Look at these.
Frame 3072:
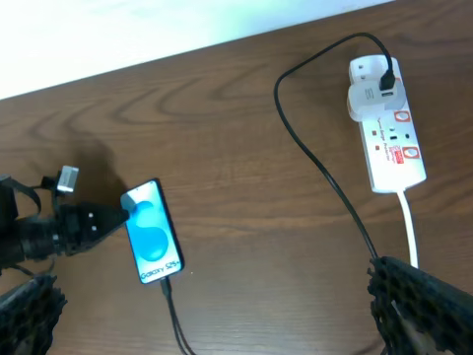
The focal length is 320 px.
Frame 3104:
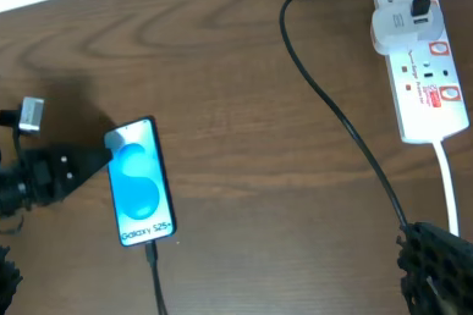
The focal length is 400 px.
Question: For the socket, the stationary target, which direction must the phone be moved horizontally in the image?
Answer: right

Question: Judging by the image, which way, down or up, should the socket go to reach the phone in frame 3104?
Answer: down

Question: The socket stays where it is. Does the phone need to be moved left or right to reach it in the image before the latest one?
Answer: right

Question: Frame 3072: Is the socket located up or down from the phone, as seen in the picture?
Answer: up

